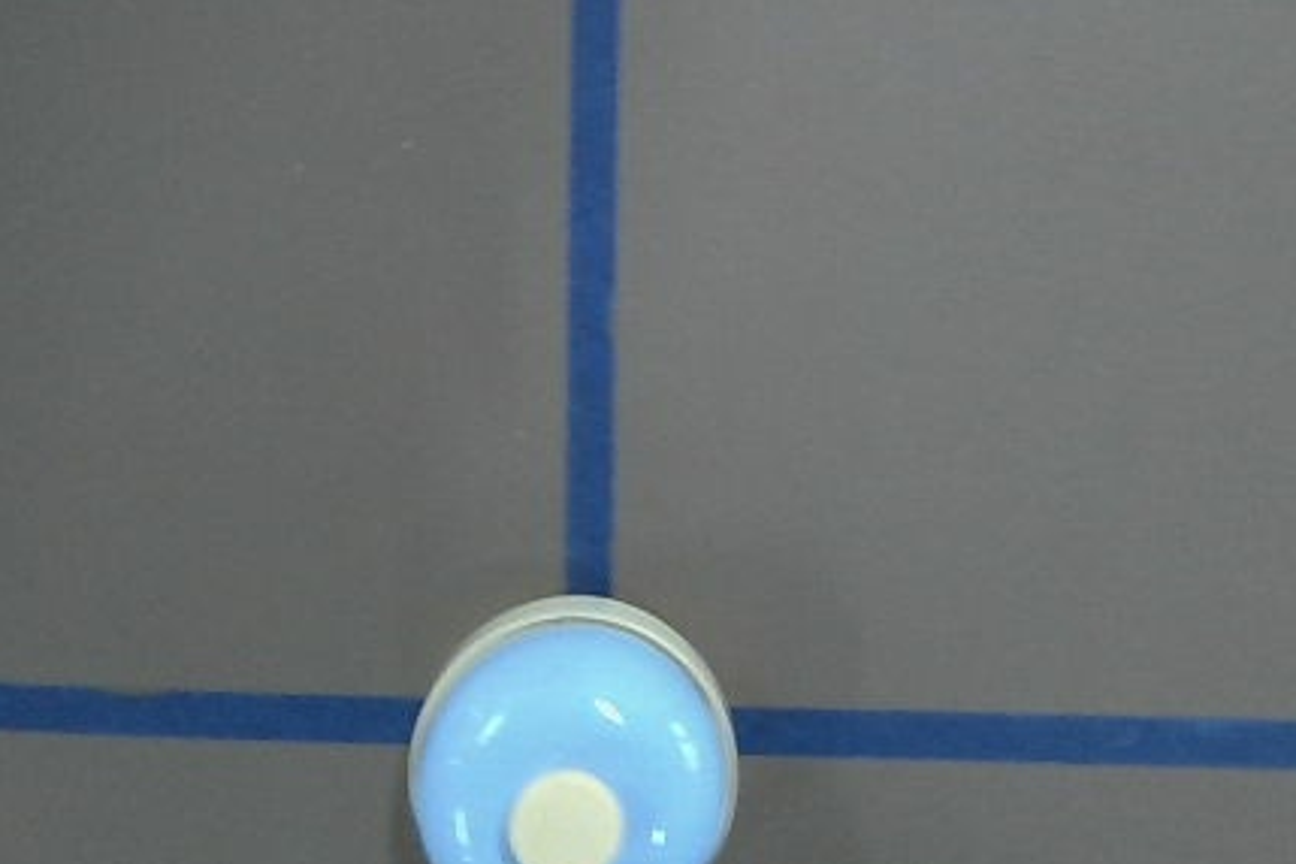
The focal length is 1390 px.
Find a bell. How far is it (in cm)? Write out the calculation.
Pixel: (572, 777)
Opposite edges: (412, 773), (735, 773)
Apparent size = 735 - 412 = 323 px
Actual size ~ 6.0 cm
Distance from the camera = focal length * actual size / apparent size = 1390 * 6.0 / 323 = 25.8 cm
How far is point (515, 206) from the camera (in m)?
0.286
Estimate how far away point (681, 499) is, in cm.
28.3
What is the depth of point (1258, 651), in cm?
27.6
